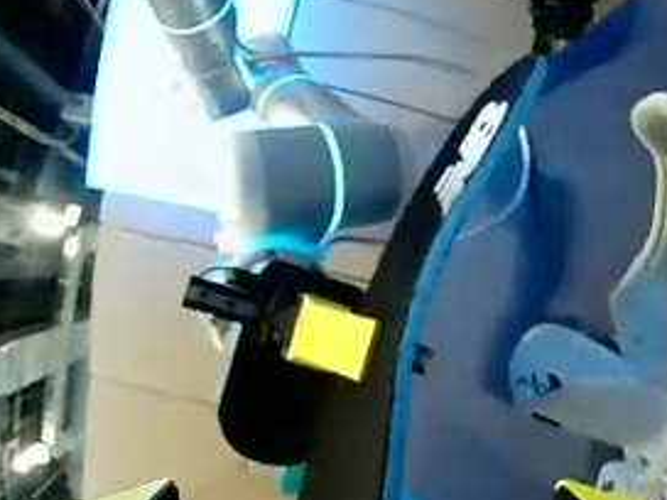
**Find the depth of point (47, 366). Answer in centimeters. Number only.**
592.5

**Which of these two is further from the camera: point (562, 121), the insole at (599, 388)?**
point (562, 121)

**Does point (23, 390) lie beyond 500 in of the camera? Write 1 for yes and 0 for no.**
0

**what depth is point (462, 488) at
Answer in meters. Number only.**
0.576

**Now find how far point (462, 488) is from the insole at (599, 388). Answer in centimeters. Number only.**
48.1

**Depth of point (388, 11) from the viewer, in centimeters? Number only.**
221.9

